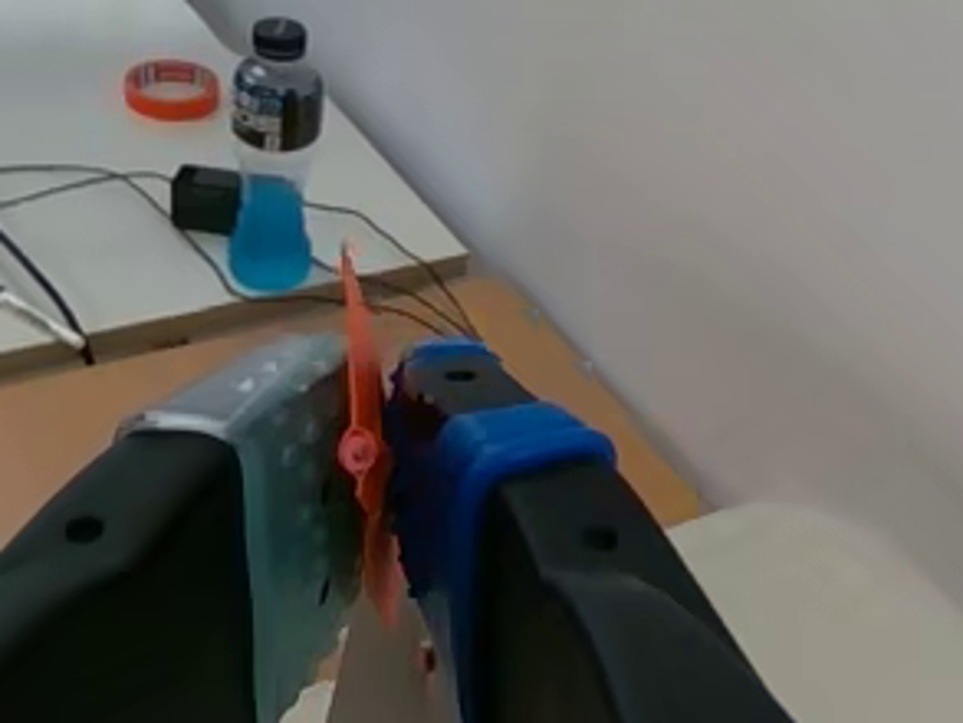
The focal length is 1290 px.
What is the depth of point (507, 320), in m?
1.082
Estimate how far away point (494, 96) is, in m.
1.089
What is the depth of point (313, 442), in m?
0.117
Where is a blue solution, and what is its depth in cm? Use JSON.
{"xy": [271, 244], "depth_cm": 104.6}
